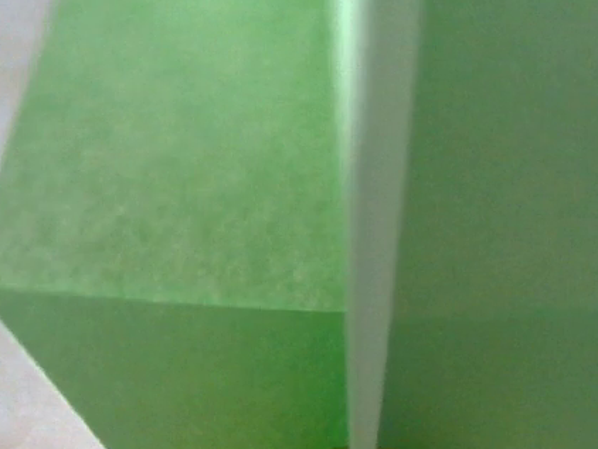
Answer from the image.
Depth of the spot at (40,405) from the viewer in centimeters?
I'd say 10.9 centimeters.
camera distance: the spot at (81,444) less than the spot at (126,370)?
no
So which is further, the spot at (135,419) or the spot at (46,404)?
Farther: the spot at (46,404)
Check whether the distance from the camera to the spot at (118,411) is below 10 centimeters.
yes
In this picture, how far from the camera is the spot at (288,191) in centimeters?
Estimated at 5.5 centimeters.
